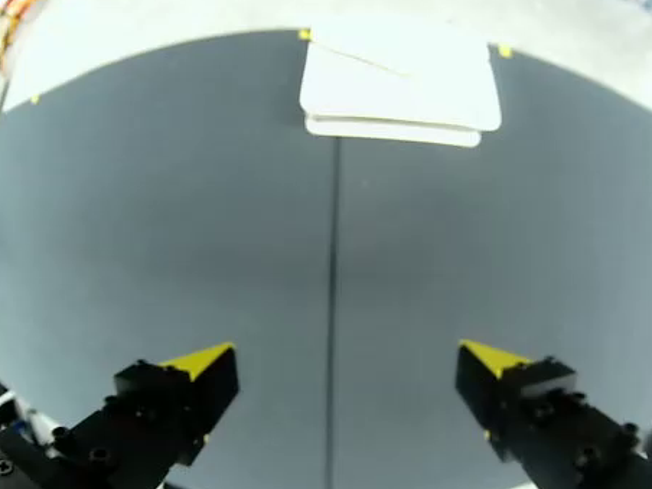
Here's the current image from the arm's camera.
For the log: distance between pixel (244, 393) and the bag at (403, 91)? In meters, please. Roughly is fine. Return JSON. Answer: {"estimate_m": 0.38}
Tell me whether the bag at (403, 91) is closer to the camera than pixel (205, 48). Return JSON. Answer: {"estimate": true}
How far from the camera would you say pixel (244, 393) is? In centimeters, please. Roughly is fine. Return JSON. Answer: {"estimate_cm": 34}
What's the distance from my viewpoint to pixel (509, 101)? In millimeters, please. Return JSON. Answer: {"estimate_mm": 306}
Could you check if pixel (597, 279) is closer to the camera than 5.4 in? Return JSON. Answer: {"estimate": false}
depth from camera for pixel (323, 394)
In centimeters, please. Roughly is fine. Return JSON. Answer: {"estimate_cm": 33}
